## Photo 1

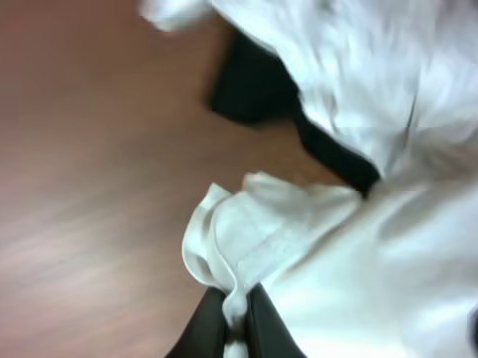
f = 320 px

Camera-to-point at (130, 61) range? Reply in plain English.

That's 33.0cm.

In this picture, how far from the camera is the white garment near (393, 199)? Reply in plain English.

Its depth is about 26.0cm.

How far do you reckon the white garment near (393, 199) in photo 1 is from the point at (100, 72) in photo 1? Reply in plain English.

Approximately 30.8cm.

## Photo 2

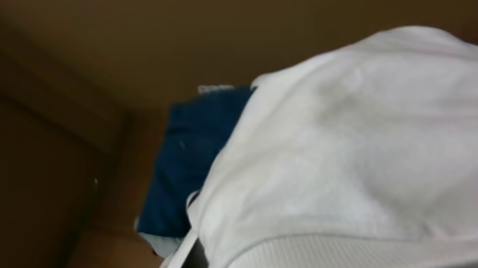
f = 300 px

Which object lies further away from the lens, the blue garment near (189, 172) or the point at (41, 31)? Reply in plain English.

The point at (41, 31) lies farther out.

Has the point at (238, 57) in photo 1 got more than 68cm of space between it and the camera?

nope

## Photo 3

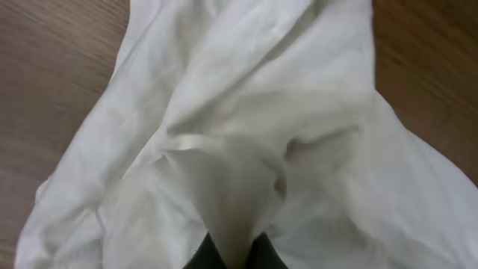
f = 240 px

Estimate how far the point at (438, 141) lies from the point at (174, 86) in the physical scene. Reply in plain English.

roughly 21.9cm

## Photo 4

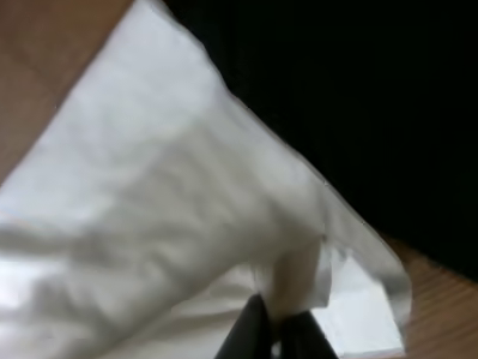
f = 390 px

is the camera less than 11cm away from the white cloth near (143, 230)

nope

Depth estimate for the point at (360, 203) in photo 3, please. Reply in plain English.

That's 17.1cm.

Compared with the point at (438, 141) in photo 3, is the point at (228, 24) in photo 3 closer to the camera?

yep

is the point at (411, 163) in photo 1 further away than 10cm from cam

yep

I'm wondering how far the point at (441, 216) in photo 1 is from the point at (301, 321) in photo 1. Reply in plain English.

That's roughly 14.1cm.

